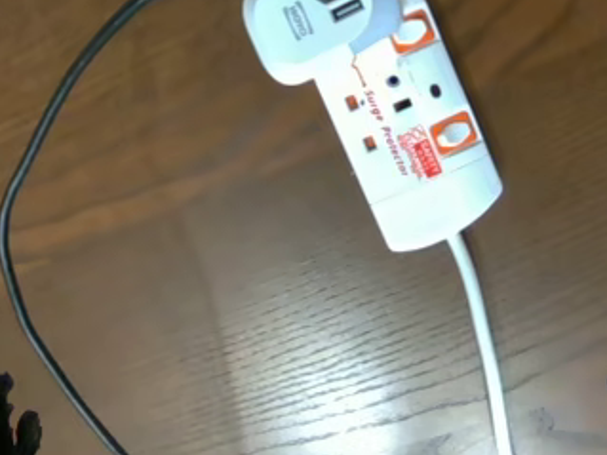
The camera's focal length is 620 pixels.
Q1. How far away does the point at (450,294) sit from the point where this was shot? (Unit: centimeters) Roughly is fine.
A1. It's roughly 35cm from the lens.

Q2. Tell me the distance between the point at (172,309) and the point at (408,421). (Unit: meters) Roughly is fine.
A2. About 0.16m apart.

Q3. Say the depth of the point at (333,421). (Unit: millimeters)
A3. 381mm, roughly.

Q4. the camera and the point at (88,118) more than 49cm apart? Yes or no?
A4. No

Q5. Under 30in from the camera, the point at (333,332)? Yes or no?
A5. Yes

